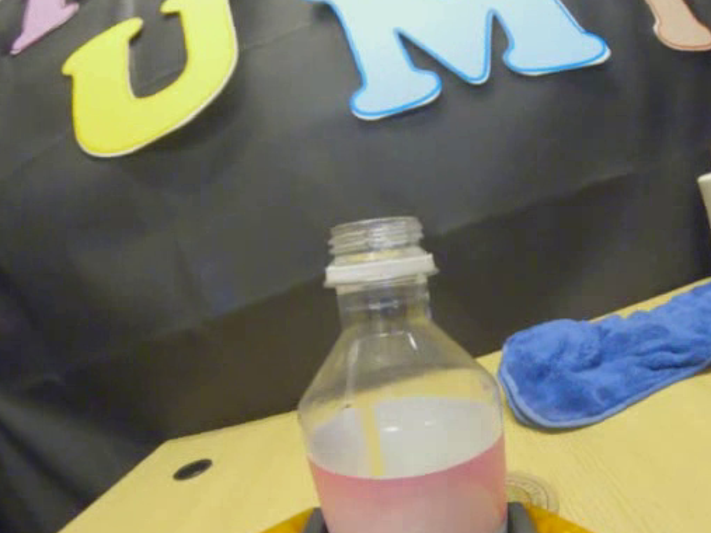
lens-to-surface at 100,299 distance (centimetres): 59.3
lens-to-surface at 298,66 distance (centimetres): 56.1
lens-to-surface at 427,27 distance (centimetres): 54.0
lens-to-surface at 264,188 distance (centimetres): 57.0
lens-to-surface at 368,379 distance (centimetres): 10.1
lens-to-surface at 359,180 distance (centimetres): 56.0
